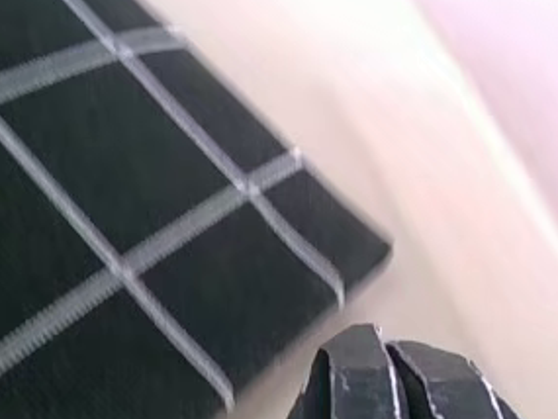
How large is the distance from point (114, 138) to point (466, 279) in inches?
3.34

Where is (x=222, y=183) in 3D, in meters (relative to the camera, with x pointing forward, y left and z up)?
(0.163, 0.012, 0.005)

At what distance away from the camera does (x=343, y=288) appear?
0.161 meters

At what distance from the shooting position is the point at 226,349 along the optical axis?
0.461 ft

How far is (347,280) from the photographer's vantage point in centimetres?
15.9

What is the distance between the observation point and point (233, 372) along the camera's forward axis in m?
0.139

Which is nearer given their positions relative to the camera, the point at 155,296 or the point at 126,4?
the point at 155,296

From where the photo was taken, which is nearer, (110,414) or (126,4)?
(110,414)

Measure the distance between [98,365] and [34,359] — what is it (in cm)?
1.0

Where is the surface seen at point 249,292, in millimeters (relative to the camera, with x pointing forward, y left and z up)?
(149, 5, -16)

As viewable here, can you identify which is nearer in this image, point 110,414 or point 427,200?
point 110,414

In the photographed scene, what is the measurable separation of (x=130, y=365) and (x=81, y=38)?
0.246 feet

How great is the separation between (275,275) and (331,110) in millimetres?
66

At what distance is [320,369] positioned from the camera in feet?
0.261

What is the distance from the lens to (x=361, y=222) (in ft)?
0.597

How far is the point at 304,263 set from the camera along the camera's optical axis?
0.159 meters

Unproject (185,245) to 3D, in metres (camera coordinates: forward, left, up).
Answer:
(0.149, 0.018, -0.007)

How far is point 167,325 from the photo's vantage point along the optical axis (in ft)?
0.454

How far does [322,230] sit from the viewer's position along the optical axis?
16.6 cm

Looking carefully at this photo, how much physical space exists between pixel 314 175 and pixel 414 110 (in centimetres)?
4.9

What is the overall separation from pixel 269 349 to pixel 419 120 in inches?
3.62
